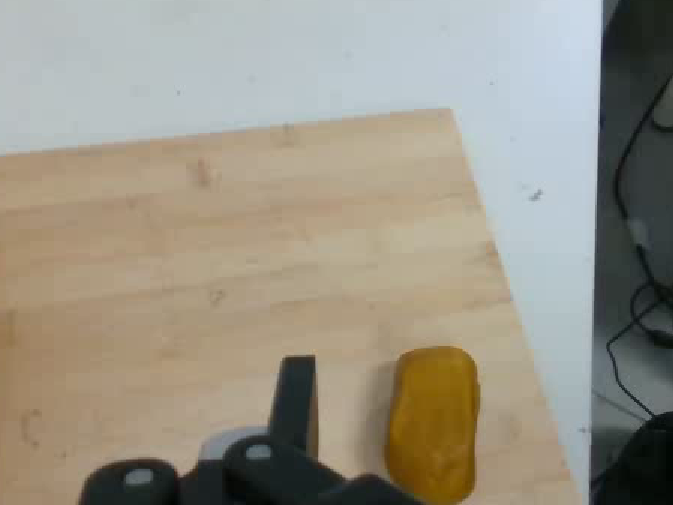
(1) What distance is the surface at 502,62 from the camera at?
Solution: 68.8 cm
(2) Which is nearer in depth, the surface at 438,174 or the surface at 33,421?
Solution: The surface at 33,421
(3) From this vantage point, how far off is the surface at 345,288?
Solution: 56.9 cm
(4) what is distance of the surface at 585,63 to the camera
Solution: 69.4 cm
